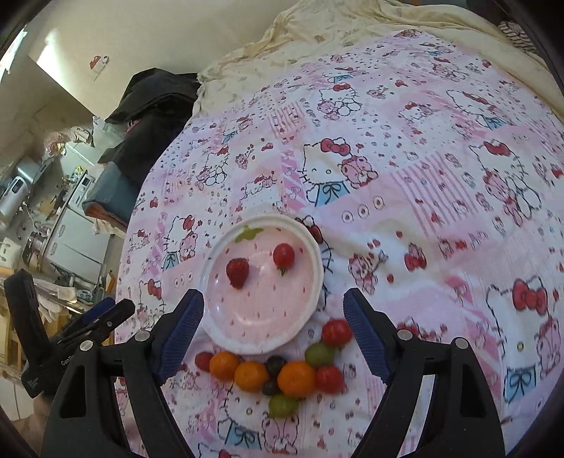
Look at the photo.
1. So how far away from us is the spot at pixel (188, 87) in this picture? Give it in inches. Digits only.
39.7
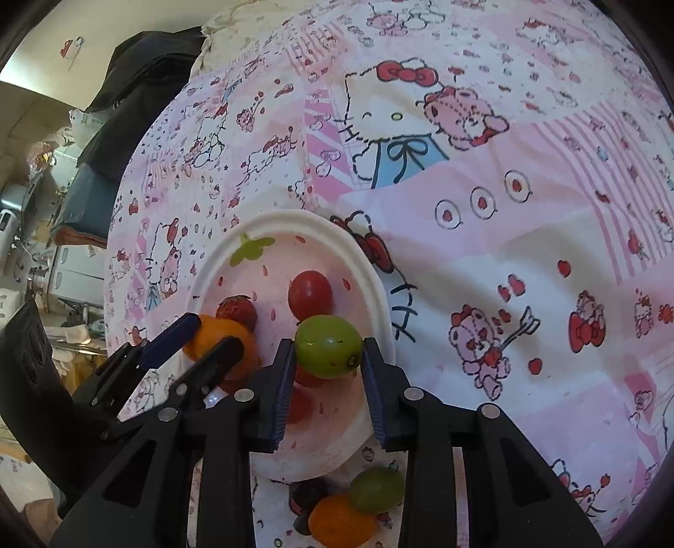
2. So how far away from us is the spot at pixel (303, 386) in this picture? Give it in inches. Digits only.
6.5
